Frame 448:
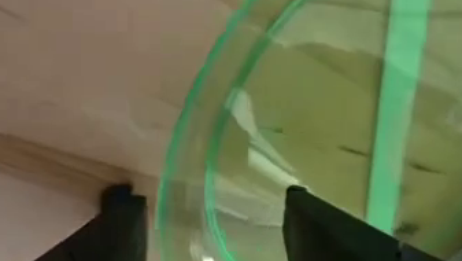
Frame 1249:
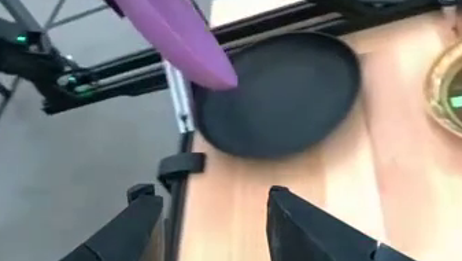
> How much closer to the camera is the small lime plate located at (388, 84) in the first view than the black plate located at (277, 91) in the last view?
41.5 centimetres
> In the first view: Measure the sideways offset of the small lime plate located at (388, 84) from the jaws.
Right 4.7 centimetres
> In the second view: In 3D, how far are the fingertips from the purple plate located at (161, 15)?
29.2 centimetres
